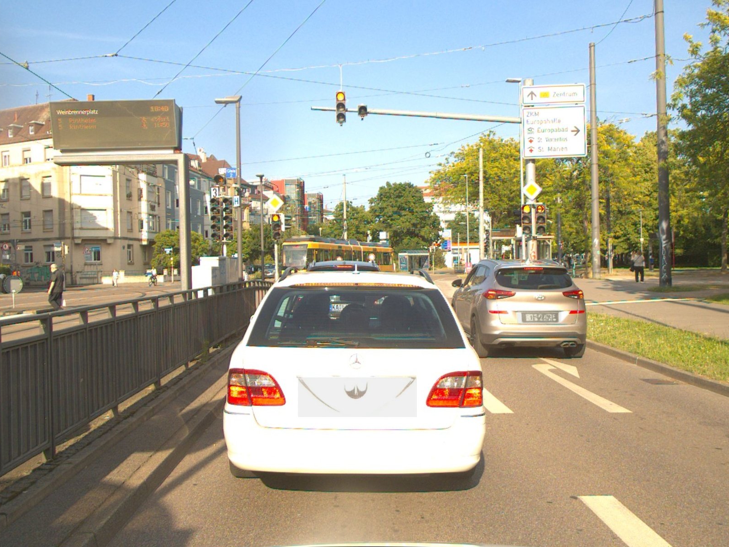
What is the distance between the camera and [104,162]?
9.78 metres

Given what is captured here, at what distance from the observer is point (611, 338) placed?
14154mm

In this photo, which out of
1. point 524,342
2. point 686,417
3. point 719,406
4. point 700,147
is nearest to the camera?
point 686,417

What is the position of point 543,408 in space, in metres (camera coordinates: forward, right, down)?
(8.04, 1.95, 1.40)

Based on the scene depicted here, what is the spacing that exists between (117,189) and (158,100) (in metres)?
71.4

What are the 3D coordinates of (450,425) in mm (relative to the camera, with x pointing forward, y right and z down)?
(4407, 516, 865)

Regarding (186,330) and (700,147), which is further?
(700,147)

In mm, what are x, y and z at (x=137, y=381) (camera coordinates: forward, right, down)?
(6937, -2139, 965)

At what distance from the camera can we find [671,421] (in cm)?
739

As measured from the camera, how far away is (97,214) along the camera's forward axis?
7528 cm

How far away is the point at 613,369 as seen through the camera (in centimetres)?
1108

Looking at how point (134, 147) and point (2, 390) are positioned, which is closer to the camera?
point (2, 390)

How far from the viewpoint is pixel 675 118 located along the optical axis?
27958 mm

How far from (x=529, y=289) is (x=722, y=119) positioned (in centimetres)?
1701

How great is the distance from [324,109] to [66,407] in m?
16.3

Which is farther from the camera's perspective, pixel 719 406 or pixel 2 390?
pixel 719 406

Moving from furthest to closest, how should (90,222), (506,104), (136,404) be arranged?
(90,222) > (506,104) > (136,404)

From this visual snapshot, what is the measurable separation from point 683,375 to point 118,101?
8.51 m

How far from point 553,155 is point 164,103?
43.8 ft

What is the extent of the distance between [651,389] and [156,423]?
20.5ft

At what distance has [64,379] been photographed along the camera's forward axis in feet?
16.8

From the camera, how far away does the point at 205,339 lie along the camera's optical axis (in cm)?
1030

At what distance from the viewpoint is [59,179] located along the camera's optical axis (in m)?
74.6
